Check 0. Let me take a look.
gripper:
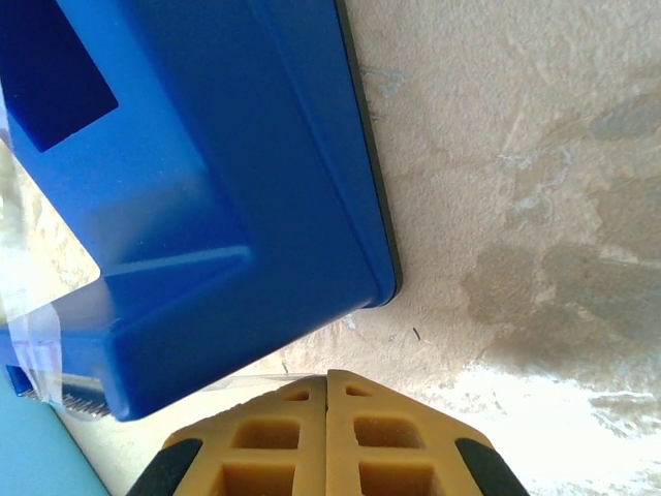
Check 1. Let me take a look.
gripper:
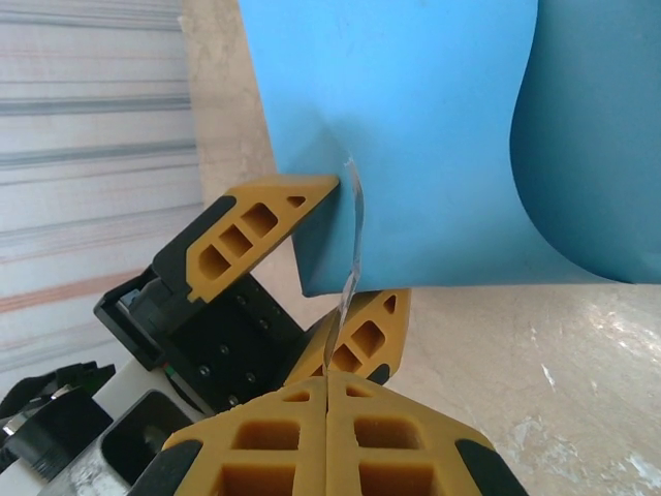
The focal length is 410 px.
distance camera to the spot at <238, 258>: 0.146 m
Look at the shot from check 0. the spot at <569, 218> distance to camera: 0.078 m
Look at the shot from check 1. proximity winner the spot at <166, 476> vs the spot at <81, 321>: the spot at <166, 476>
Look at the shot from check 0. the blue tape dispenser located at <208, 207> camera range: 0.064 m
